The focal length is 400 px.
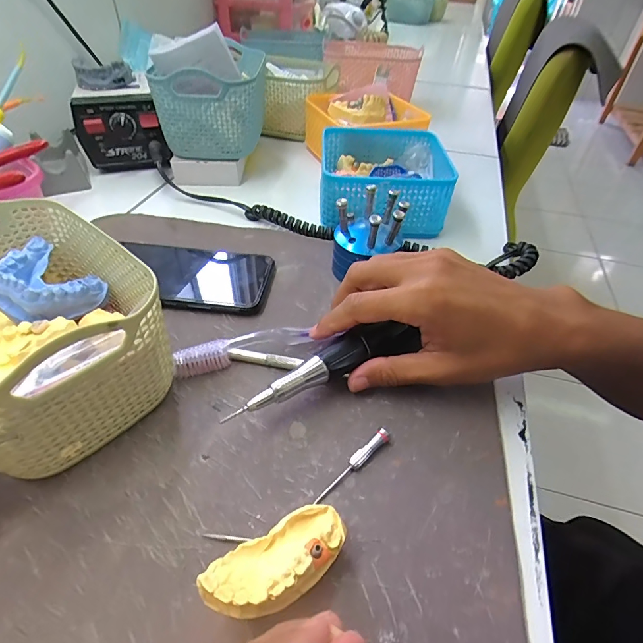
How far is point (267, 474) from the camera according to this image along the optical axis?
0.22 metres

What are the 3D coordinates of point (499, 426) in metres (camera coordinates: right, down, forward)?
(0.114, 0.067, 0.255)

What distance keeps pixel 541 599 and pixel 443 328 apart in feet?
0.45

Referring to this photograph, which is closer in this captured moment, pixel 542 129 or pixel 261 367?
pixel 261 367

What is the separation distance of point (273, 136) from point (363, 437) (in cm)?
50.1

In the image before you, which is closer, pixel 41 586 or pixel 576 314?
pixel 41 586

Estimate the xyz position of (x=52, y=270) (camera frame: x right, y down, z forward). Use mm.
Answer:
(-205, -39, 302)

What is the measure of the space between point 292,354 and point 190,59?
0.35 metres

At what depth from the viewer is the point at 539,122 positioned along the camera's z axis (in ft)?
2.67

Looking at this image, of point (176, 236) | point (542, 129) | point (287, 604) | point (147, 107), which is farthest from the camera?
point (542, 129)

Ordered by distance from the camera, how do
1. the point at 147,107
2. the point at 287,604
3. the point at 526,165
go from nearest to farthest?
the point at 287,604 < the point at 147,107 < the point at 526,165

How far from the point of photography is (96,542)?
195mm

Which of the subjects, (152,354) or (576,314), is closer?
(152,354)

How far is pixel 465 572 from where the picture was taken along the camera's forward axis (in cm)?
19.2

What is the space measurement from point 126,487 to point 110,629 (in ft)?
0.21

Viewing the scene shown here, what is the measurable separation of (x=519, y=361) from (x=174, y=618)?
22.0cm

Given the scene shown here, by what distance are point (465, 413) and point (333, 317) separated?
106 mm

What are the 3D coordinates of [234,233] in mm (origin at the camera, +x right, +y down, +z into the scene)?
(-89, -90, 405)

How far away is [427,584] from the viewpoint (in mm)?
188

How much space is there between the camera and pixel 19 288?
0.786 feet

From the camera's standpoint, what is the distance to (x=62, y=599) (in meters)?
0.18

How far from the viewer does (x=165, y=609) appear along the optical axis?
0.581 feet

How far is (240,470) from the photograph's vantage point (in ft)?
0.74
